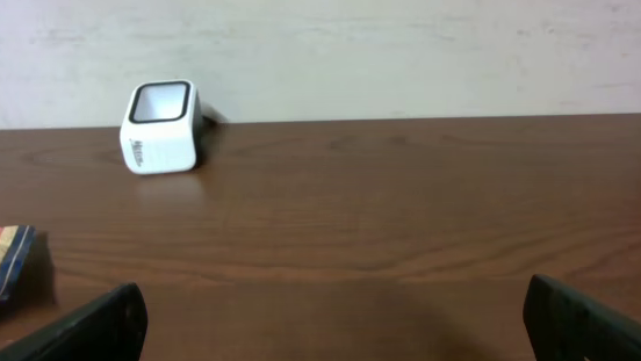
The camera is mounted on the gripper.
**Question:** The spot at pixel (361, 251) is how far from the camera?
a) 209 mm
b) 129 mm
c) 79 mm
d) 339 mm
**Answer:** d)

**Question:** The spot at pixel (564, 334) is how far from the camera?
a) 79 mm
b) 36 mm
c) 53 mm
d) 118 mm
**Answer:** a)

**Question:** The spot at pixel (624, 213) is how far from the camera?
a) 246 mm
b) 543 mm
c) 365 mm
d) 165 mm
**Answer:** c)

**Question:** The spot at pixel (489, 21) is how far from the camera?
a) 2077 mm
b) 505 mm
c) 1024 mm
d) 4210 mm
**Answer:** b)

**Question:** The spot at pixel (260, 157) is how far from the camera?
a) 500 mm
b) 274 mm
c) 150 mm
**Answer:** a)

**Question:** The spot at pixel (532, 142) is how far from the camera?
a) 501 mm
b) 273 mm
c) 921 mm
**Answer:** a)

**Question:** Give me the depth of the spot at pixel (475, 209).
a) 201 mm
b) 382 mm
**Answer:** b)

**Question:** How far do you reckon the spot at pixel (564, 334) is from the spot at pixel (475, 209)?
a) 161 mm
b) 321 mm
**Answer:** b)

